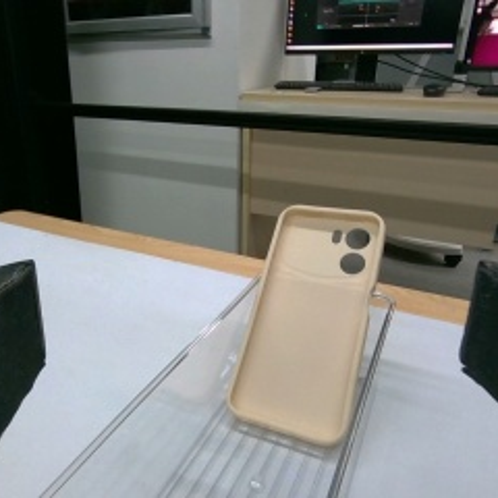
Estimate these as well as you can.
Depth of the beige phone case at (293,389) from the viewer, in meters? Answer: 0.295 m
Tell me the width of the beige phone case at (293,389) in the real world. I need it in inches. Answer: 3.0 in
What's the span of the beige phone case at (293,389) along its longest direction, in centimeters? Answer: 16.7 cm
